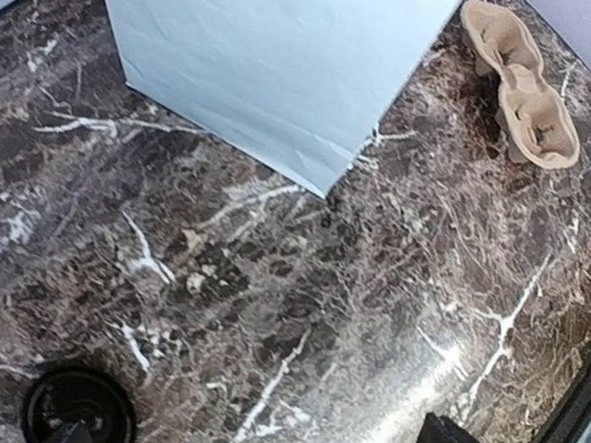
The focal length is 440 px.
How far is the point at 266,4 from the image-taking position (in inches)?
8.07

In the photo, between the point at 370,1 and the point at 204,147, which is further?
the point at 204,147

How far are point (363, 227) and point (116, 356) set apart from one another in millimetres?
232

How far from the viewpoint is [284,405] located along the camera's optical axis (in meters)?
0.32

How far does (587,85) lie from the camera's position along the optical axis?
0.52m

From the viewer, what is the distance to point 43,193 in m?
0.33

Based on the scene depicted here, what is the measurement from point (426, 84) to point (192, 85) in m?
0.26

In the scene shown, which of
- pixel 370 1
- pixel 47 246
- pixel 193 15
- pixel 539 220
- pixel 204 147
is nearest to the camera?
pixel 370 1

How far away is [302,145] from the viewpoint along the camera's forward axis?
314mm

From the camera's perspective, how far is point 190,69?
292 mm

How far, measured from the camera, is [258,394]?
321 mm

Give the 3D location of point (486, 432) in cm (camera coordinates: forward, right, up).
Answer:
(34.7, 18.1, -19.2)

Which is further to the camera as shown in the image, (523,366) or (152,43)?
(523,366)

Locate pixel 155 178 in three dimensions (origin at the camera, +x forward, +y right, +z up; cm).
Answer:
(35.3, -11.8, 3.7)

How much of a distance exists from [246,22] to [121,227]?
0.20 meters

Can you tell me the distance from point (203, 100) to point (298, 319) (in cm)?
18.8

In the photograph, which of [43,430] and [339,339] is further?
[339,339]

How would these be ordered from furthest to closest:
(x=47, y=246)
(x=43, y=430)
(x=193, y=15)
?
(x=47, y=246) > (x=43, y=430) > (x=193, y=15)

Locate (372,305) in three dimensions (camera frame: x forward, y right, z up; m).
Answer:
(0.360, 0.065, -0.070)

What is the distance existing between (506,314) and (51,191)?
1.419ft

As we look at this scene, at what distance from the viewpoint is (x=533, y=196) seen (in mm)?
430

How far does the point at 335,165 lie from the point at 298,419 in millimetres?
198

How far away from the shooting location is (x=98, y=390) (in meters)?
0.28
